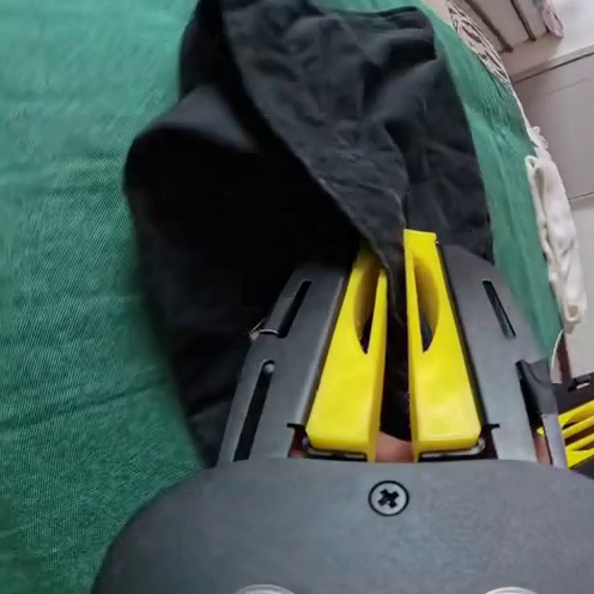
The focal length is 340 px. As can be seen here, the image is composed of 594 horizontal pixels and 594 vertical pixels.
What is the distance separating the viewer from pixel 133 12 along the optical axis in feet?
0.595

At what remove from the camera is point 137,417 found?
0.173 metres

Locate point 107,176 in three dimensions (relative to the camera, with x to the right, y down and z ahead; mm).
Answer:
(-113, -62, 176)

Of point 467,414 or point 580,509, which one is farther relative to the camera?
point 467,414

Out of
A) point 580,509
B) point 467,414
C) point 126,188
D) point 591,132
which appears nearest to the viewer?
point 580,509

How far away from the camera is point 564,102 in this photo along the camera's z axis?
1.717m

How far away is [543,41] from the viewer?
1.648 m

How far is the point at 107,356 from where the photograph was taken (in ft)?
0.554

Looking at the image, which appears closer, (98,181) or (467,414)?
(467,414)

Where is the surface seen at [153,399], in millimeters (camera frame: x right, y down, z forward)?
(-80, 56, 180)

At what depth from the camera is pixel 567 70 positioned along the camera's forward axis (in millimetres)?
1606

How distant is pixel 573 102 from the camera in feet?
5.467

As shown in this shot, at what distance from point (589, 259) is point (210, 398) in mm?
2710

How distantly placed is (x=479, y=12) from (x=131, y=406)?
2488mm

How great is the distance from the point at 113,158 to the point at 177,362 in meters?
0.120

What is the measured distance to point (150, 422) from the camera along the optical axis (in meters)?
0.177

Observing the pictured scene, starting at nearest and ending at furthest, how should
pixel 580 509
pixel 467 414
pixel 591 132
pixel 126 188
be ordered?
pixel 580 509 < pixel 467 414 < pixel 126 188 < pixel 591 132

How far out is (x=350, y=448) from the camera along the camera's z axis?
68mm

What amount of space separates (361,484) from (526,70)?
3.107m

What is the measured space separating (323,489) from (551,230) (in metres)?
1.087

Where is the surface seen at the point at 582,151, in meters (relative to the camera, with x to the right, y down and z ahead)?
(2.106, -1.063, 1.732)

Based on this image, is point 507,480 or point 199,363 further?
point 199,363

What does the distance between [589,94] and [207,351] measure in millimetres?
2993
